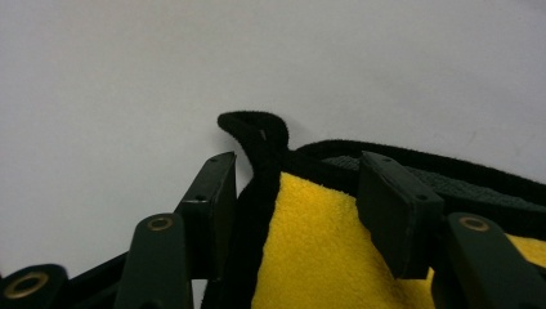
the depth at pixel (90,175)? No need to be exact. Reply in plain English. The distance from the camera to pixel (90,175) is 5 in.
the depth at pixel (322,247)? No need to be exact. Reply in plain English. The distance from the camera to pixel (322,247) is 4 in.
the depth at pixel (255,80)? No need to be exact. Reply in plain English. The distance from the camera to pixel (255,80) is 6 in.
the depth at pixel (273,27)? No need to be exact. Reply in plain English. The distance from the camera to pixel (273,27) is 6 in.
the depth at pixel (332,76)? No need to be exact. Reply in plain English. The distance from the camera to pixel (332,76) is 6 in.
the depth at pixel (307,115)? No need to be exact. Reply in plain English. The distance from the camera to pixel (307,115) is 5 in.
